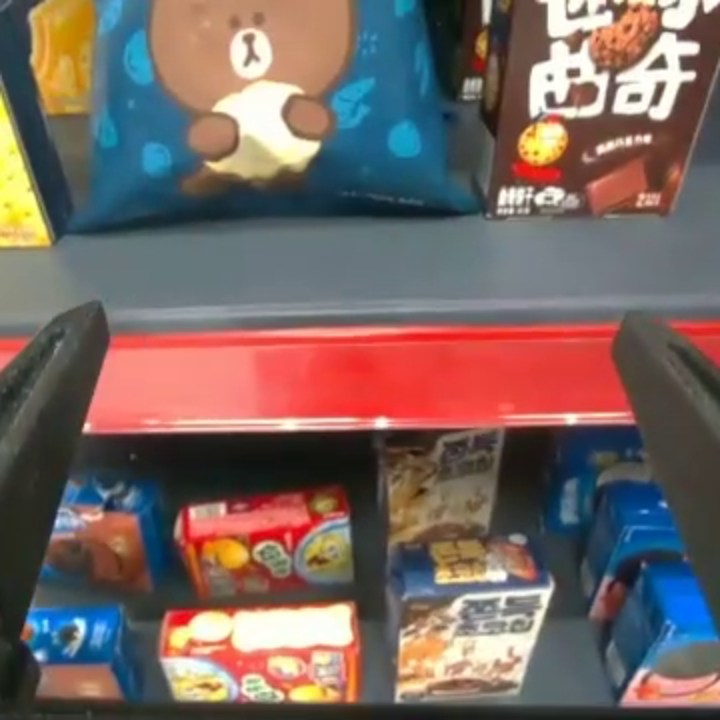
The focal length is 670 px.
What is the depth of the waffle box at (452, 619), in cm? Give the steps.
Real size ≈ 10.6 cm
Endpoints: (397, 624), (544, 612)
Size in the image = √((544 - 397)² + (624 - 612)²) = 147 px
Distance = focal length · real size / size in the image = 670 · 10.6 / 147 = 48.3 cm
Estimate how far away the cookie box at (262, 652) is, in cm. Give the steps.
Real size ≈ 15.1 cm
Endpoints: (161, 652), (359, 652)
Size in the image = 359 - 161 = 198 px
Distance = focal length · real size / size in the image = 670 · 15.1 / 198 = 51.1 cm
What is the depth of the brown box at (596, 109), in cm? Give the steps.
Real size ≈ 9.5 cm
Endpoints: (483, 109), (703, 109)
Size in the image = 703 - 483 = 220 px
Distance = focal length · real size / size in the image = 670 · 9.5 / 220 = 28.9 cm
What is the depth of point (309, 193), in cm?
31.2
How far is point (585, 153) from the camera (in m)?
0.31
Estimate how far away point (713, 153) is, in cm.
37.9
